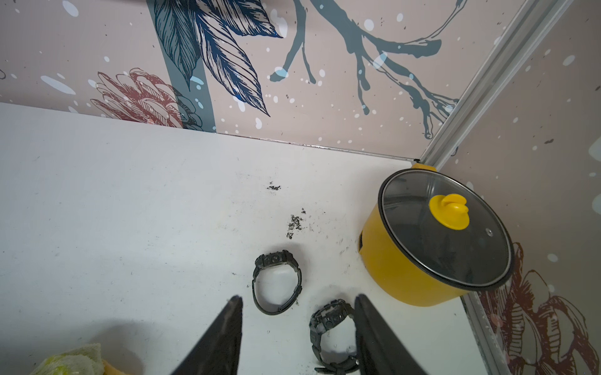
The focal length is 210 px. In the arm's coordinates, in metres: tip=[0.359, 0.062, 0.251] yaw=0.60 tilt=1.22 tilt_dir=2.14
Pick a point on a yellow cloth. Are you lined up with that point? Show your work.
Yellow cloth: pixel (71, 360)
Spot straight below the gripper: (281, 364)
Offset right in the image ≈ -0.208 m
Offset up in the image ≈ -0.007 m
Image right, in the arm's axes = (cos(yaw), sin(yaw)) = (cos(0.60), sin(0.60)) = (0.825, 0.565)
Image up, in the arm's axes = (-sin(yaw), cos(yaw)) = (-0.565, 0.825)
Move = offset right * image right + offset up * image up = -0.208 * (0.825, 0.565) + (-0.007) * (-0.565, 0.825) = (-0.168, -0.123) m
Target = tip + move = (0.359, 0.062) + (-0.168, -0.123) = (0.191, -0.061) m
Length of the move = sqrt((-0.168)^2 + (-0.123)^2) = 0.208 m
Lined up (within 0.02 m)? 0.208 >= 0.02, so no
